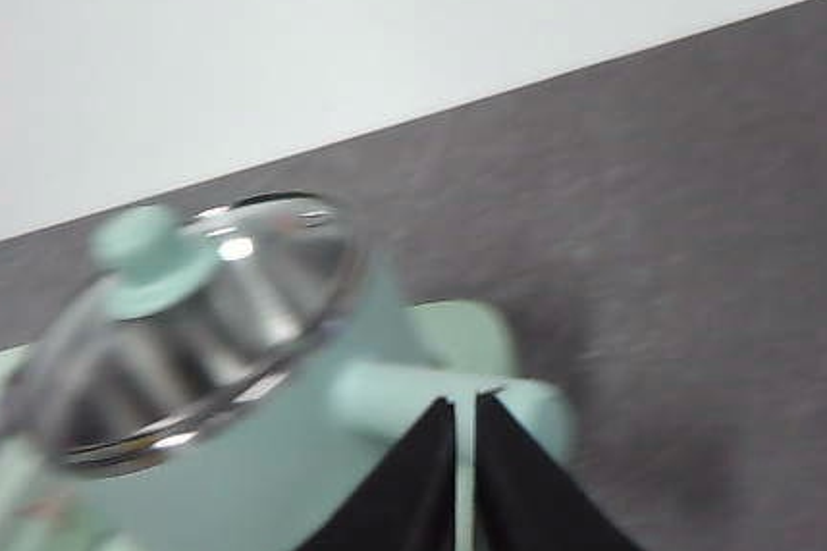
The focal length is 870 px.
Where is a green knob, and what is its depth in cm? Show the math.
Location: (160, 262)
Edge pixels: (129, 210), (172, 303)
Size in pixels = √((172 - 129)² + (303 - 210)²) = 102 px
True size ≈ 4.0 cm
Depth = focal length · true size / size in pixels = 870 · 4.0 / 102 = 34.1 cm
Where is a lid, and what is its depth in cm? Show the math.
Location: (195, 324)
Edge pixels: (33, 436), (319, 198)
Size in pixels = √((319 - 33)² + (436 - 198)²) = 372 px
True size ≈ 14.5 cm
Depth = focal length · true size / size in pixels = 870 · 14.5 / 372 = 33.9 cm
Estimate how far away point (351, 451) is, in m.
0.320
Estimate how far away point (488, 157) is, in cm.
69.1
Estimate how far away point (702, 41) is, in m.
0.711
